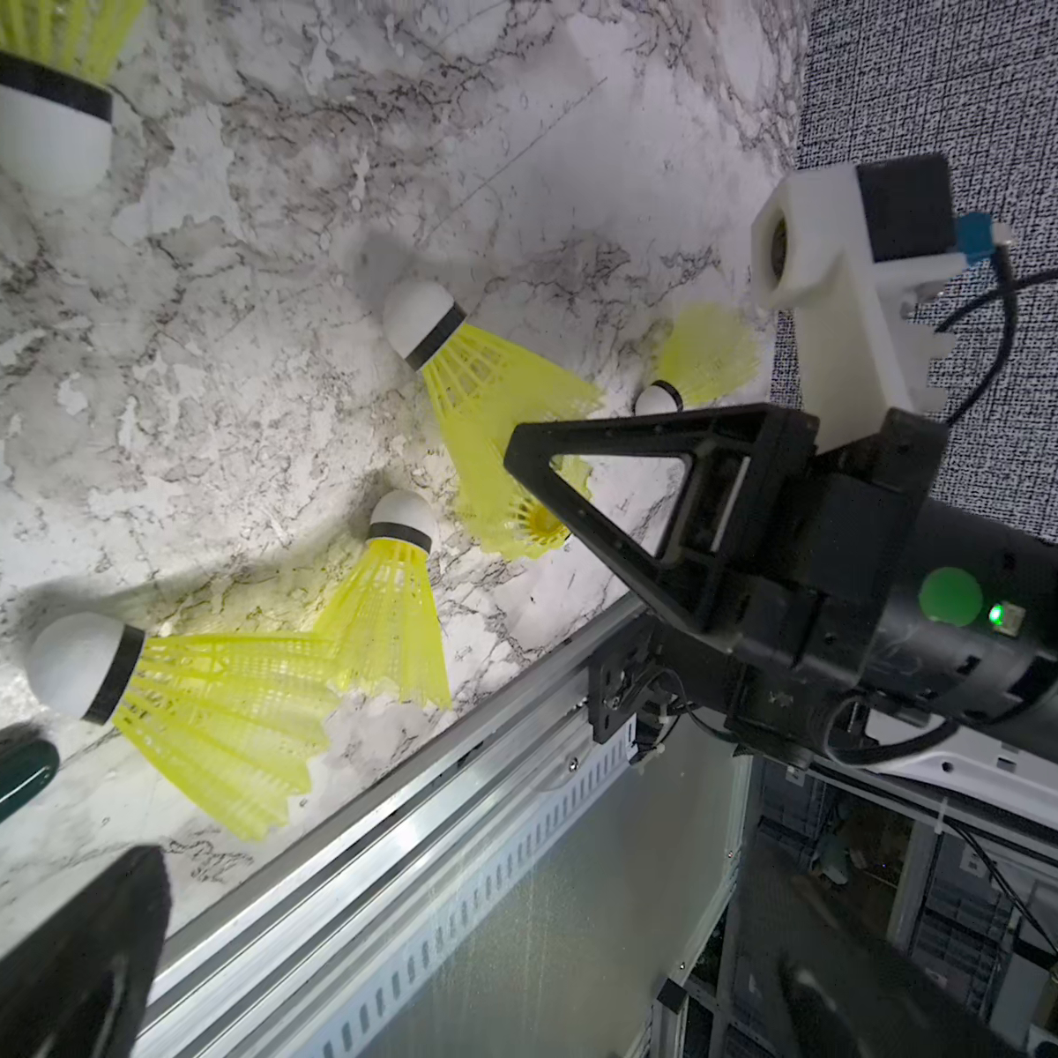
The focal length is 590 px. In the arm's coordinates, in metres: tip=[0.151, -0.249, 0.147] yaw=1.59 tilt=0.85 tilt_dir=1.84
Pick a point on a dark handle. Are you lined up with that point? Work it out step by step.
Dark handle: at (5, 784)
Spot straight below the gripper: (154, 655)
Offset right in the picture ~ -0.037 m
Offset up in the picture ~ -0.027 m
Picture right, in the arm's axes = (cos(yaw), sin(yaw)) = (cos(1.59), sin(1.59)) = (-0.019, 1.000)
Picture up, in the arm's axes = (-sin(yaw), cos(yaw)) = (-1.000, -0.019)
Move = offset right * picture right + offset up * picture up = -0.037 * (-0.019, 1.000) + (-0.027) * (-1.000, -0.019) = (0.028, -0.036) m
Goal = tip + move = (0.151, -0.249) + (0.028, -0.036) = (0.179, -0.285) m
Length of the move = sqrt(0.028**2 + (-0.036)**2) = 0.046 m
Lined up (within 0.02 m)? 0.046 >= 0.02, so no
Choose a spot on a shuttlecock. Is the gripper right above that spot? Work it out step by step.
Shuttlecock: at (223, 707)
Spot straight below the gripper: (154, 655)
Offset right in the picture ~ 0.011 m
Offset up in the picture ~ -0.014 m
Picture right, in the arm's axes = (cos(yaw), sin(yaw)) = (cos(1.59), sin(1.59)) = (-0.019, 1.000)
Picture up, in the arm's axes = (-sin(yaw), cos(yaw)) = (-1.000, -0.019)
Move = offset right * picture right + offset up * picture up = 0.011 * (-0.019, 1.000) + (-0.014) * (-1.000, -0.019) = (0.014, 0.011) m
Goal = tip + move = (0.151, -0.249) + (0.014, 0.011) = (0.165, -0.238) m
Length of the move = sqrt(0.014**2 + 0.011**2) = 0.018 m
Lined up (within 0.02 m)? 0.018 < 0.02, so yes
